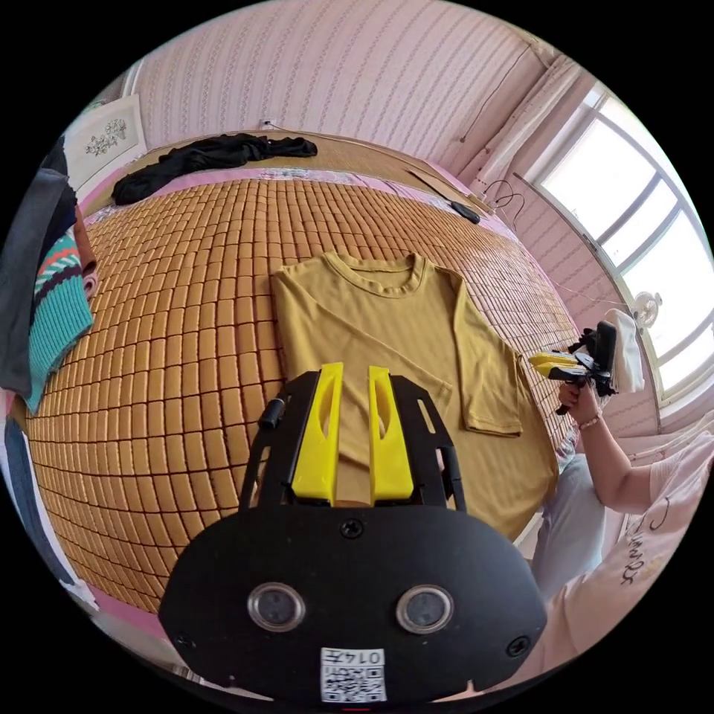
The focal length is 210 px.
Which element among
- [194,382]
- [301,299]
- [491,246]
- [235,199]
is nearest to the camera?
[194,382]

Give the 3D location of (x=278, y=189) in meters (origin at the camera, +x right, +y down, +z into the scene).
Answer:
(-0.205, -0.441, 0.393)

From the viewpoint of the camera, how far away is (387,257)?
0.383 meters

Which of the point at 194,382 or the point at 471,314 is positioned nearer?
the point at 194,382

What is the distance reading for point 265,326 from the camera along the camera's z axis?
0.244 meters

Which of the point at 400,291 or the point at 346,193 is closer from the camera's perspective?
the point at 400,291

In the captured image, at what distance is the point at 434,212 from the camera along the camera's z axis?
596 mm

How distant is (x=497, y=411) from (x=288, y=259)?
0.433 metres

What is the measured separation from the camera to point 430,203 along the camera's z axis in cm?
63.5

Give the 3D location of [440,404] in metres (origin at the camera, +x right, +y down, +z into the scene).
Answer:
(0.113, 0.056, 0.277)

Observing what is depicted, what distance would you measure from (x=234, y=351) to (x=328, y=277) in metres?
0.177

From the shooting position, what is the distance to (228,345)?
0.720ft

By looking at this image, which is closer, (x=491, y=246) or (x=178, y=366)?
(x=178, y=366)

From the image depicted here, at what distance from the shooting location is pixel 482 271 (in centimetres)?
51.0

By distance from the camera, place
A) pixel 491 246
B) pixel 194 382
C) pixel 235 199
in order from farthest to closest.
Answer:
pixel 491 246, pixel 235 199, pixel 194 382

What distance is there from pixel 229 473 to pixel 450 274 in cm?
51.6

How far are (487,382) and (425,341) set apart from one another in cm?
14.0

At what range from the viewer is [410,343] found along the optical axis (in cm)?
30.6

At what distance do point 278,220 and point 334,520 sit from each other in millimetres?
467

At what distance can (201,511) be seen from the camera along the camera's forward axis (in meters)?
0.142

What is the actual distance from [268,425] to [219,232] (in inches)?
15.33

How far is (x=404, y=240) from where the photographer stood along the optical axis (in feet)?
1.400

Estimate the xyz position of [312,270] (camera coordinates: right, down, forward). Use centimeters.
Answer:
(-7.3, -14.6, 30.3)
